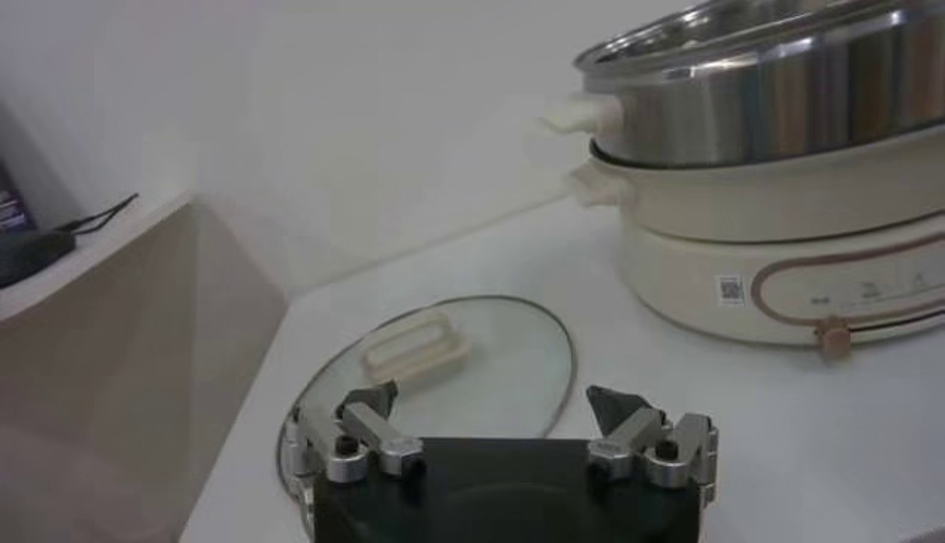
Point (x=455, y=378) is 0.0 cm above the work surface.
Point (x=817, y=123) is 16.8 cm above the work surface.
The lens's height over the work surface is 27.2 cm.
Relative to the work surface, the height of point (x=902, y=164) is 13.5 cm.
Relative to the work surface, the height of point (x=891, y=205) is 11.1 cm.
